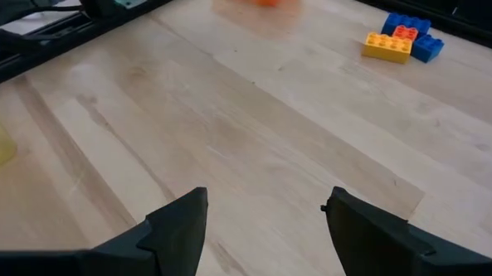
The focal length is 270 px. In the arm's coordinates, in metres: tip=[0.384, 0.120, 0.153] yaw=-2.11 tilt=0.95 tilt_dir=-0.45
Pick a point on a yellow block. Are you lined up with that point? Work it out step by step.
Yellow block: pixel (387, 48)
Going straight down, the gripper lands at: (277, 270)
Error right in the image: about 0.181 m
Error up in the image: about 0.297 m
Image right, in the arm's axes = (cos(yaw), sin(yaw)) = (cos(-2.11), sin(-2.11)) = (-0.513, -0.858)
Image up, in the arm's axes = (-sin(yaw), cos(yaw)) = (0.858, -0.513)
Move = error right * image right + error up * image up = 0.181 * (-0.513, -0.858) + 0.297 * (0.858, -0.513) = (0.162, -0.308) m
New position = tip + move = (0.384, 0.120) + (0.162, -0.308) = (0.546, -0.188) m
Distance to move = sqrt(0.162^2 + (-0.308)^2) = 0.348 m
Lined up (within 0.02 m)? 0.348 >= 0.02, so no
